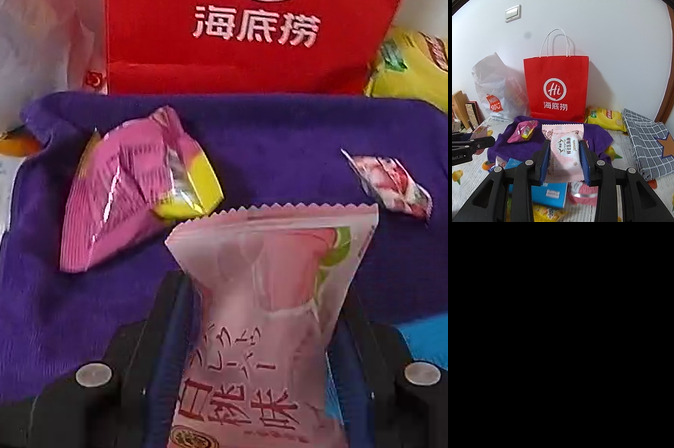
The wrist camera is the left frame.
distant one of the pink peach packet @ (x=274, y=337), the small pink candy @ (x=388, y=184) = small pink candy
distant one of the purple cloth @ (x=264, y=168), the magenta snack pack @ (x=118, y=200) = purple cloth
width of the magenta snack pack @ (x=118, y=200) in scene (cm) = 9.5
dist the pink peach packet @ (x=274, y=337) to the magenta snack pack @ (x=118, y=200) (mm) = 186
